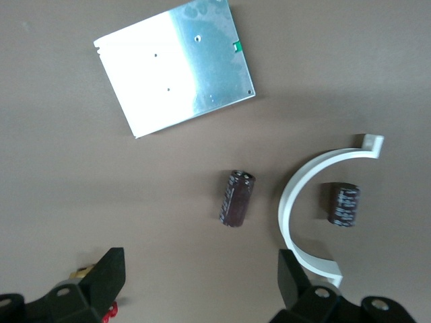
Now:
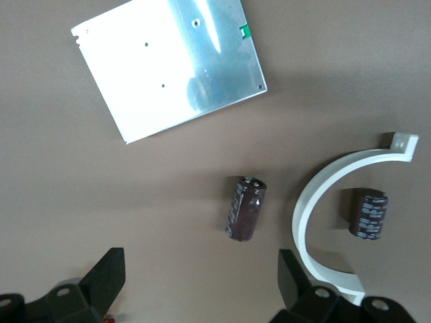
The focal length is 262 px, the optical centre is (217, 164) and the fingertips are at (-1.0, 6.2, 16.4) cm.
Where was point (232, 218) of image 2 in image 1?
[225, 206]
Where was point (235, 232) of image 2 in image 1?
[227, 218]
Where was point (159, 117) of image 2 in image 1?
[164, 116]
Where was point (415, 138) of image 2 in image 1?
[380, 138]
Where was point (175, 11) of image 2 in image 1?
[178, 29]
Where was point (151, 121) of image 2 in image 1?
[157, 119]
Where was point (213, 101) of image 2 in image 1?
[210, 103]
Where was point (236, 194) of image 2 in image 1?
[228, 185]
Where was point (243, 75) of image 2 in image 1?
[235, 82]
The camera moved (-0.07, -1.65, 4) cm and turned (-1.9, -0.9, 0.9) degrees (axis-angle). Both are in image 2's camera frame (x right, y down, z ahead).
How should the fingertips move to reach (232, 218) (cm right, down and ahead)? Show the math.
Same point in image 1: (225, 206)
Lens distortion: small
Corrected for the turn = (225, 206) rotated by (1.9, 0.9, -0.9) degrees = (230, 197)
Disparity in y = 197 − 218 = -21 px
Pixels from centre = 197 − 164 = 33 px
Depth = (focal length × move down − pixels from centre × move ahead) / disparity = (262 × (-1.65) − 33 × 4) / (-21) = (-432.3 − 132) / (-21) = -564.3 / (-21) = 26.9 cm
Right of the camera = (x − centre x) × depth / focal length = (232 − 217) × 26.9 / 262 = 1.5 cm
Down from the camera = (y − centre y) × depth / focal length = (218 − 164) × 26.9 / 262 = 5.5 cm
Offset = (right, down, depth) − fingertips = (1.5, 5.5, 26.9) − (-1.0, 6.2, 16.4) = (2.5, -0.7, 10.5) cm
Between the fingers? no
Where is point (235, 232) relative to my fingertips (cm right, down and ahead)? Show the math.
Same point in image 1: (227, 218)
Lens distortion: small
Corrected for the turn = (227, 218) rotated by (1.9, 0.9, -0.9) degrees = (232, 209)
Disparity in y = 209 − 232 = -23 px
Pixels from centre = 209 − 164 = 45 px
Depth = (focal length × move down − pixels from centre × move ahead) / disparity = (262 × (-1.65) − 45 × 4) / (-23) = (-432.3 − 180) / (-23) = -612.3 / (-23) = 26.6 cm
Right of the camera = (x − centre x) × depth / focal length = (235 − 217) × 26.6 / 262 = 1.8 cm
Down from the camera = (y − centre y) × depth / focal length = (232 − 164) × 26.6 / 262 = 6.9 cm
Offset = (right, down, depth) − fingertips = (1.8, 6.9, 26.6) − (-1.0, 6.2, 16.4) = (2.8, 0.7, 10.2) cm
Between the fingers? no
